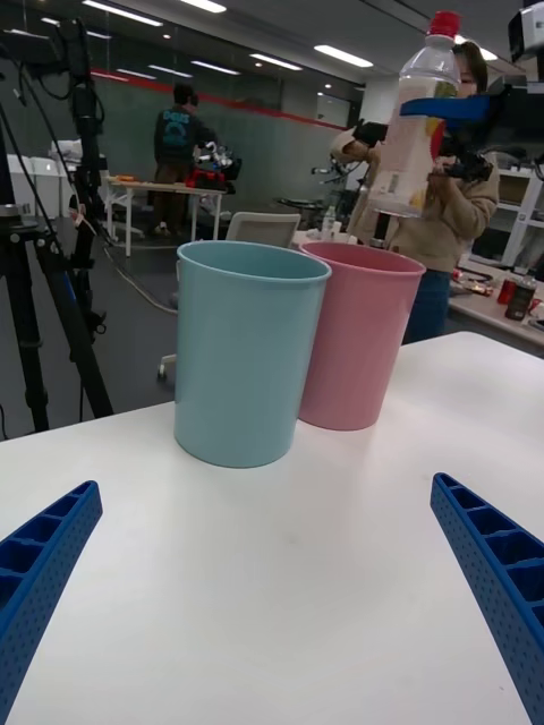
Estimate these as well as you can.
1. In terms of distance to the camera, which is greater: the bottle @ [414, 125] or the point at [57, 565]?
The bottle @ [414, 125] is more distant.
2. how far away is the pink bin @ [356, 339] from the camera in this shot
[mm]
It's 504 mm away.
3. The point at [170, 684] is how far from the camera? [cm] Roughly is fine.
The point at [170, 684] sits about 27 cm away.
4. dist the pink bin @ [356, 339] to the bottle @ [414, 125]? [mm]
Best guess: 234 mm.
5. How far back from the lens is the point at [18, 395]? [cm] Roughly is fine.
The point at [18, 395] sits about 191 cm away.
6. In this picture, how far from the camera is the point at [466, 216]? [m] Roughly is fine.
Roughly 1.41 m.
